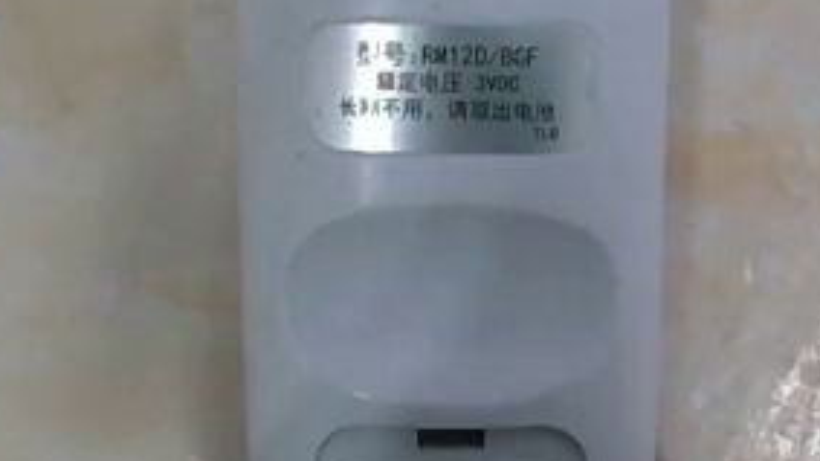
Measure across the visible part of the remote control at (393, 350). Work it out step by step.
Real size ≈ 4.3 cm
Edges: (247, 350), (659, 350)
Apparent size = 659 − 247 = 412 px
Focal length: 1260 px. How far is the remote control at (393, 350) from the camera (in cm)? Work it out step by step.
Distance from the camera = focal length × real size ÷ apparent size = 1260 × 4.3 ÷ 412 = 13.2 cm
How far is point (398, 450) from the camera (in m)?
0.128
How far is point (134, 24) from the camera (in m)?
0.138
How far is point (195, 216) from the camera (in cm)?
14.3
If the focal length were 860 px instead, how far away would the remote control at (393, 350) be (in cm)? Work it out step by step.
Distance from the camera = focal length × real size ÷ apparent size = 860 × 4.3 ÷ 412 = 9.0 cm
